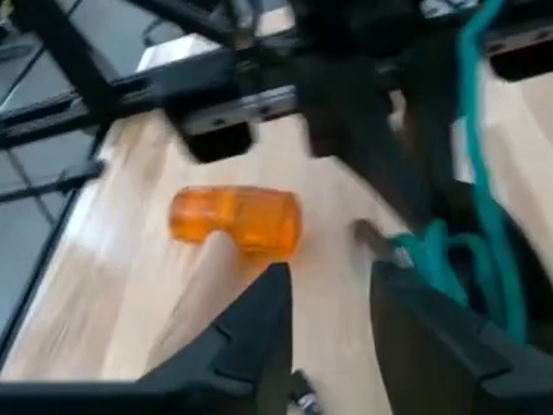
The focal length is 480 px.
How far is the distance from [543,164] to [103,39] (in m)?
2.99

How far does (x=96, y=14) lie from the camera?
3.29 metres

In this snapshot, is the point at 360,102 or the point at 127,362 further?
the point at 127,362

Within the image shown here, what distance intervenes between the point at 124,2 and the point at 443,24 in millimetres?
422

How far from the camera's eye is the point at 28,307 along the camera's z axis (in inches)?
16.49

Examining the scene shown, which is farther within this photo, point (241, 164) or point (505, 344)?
point (241, 164)

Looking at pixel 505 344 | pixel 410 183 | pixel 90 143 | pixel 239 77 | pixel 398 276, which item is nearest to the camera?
pixel 505 344

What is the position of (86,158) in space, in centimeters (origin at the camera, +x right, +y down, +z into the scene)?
(-22.5, -5.8, 56.4)

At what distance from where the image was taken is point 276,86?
0.648ft

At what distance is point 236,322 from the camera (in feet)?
0.24

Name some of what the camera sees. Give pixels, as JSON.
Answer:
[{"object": "teal cord", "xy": [477, 164]}]

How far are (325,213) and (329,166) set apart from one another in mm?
57

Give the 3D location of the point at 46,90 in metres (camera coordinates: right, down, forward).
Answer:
(-1.327, -0.672, 2.746)

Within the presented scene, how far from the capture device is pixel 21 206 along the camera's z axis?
6.574ft

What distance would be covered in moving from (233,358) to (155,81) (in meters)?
0.15

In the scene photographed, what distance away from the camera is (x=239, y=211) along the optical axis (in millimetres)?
356

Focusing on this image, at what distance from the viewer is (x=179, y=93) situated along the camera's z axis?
18.6cm

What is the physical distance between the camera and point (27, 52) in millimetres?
3321
